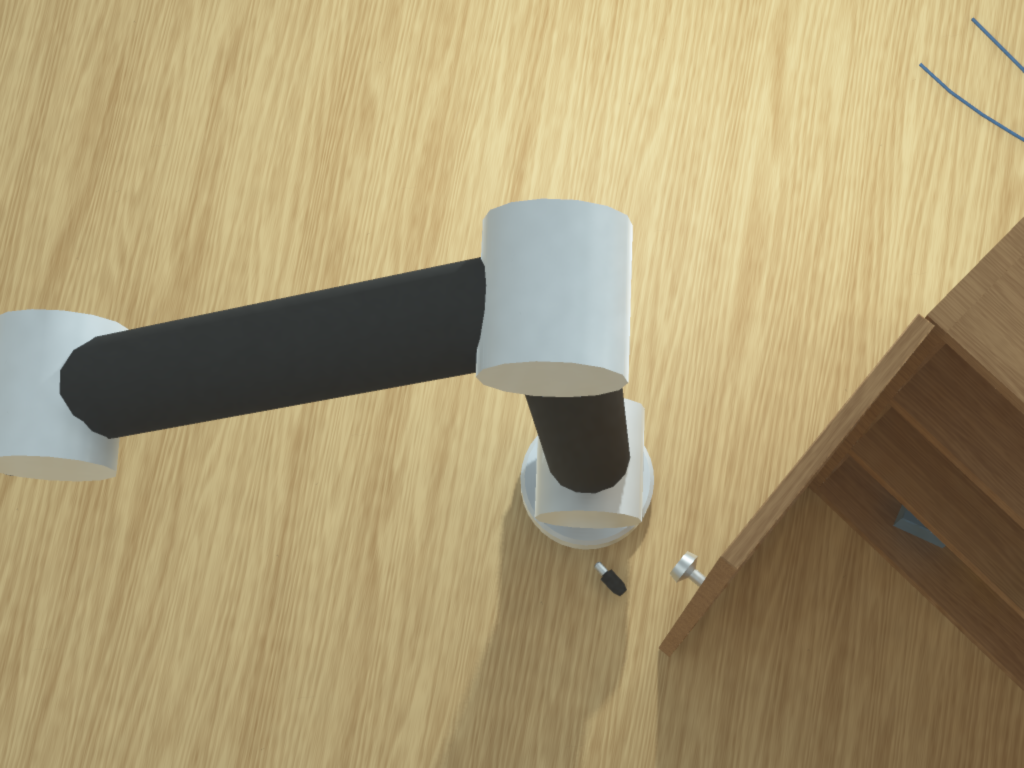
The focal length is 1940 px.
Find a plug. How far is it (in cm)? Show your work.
Pixel: (610, 579)
Opposite edges: (595, 564), (624, 592)
Size in the image = √((624 - 595)² + (592 - 564)²) = 40 px
Physical size ≈ 3.9 cm
Distance = focal length · physical size / size in the image = 1940 · 3.9 / 40 = 189.2 cm
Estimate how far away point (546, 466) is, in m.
1.793
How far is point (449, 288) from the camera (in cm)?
127.6
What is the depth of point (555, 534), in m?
1.888
